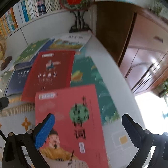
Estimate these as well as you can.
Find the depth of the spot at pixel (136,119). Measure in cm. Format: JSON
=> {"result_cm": 17.1}
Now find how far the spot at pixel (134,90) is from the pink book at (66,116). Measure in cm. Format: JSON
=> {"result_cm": 78.6}
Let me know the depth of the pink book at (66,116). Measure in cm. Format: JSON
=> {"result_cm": 17.2}
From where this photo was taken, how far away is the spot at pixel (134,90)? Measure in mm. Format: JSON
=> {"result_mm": 715}
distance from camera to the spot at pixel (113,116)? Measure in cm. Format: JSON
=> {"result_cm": 17.0}
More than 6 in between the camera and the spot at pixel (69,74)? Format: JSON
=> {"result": true}
